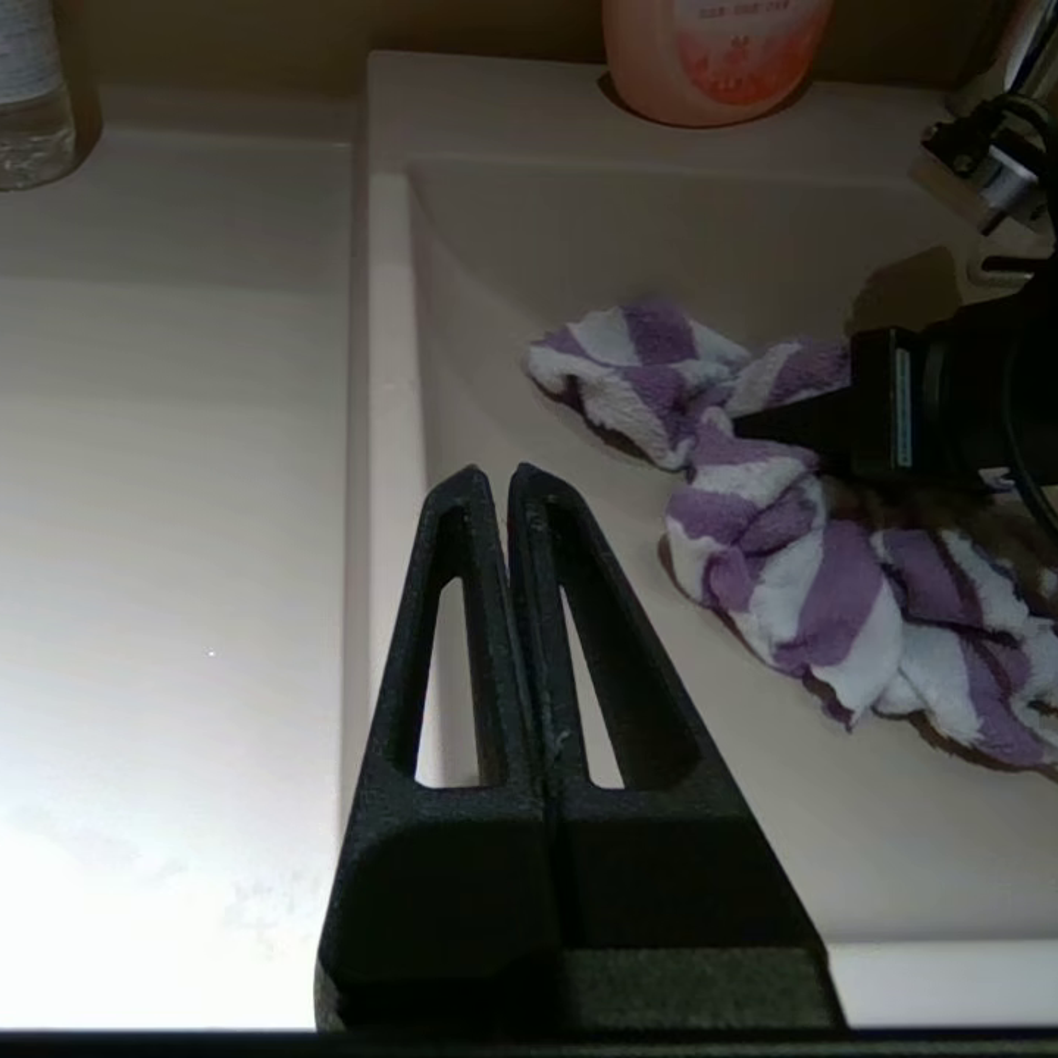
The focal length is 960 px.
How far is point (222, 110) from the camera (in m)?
0.508
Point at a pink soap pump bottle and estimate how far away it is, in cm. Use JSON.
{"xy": [710, 56], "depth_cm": 41.1}
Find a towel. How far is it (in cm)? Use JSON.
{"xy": [913, 604], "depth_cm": 32.8}
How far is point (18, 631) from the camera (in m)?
0.300
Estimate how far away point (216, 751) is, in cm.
27.7
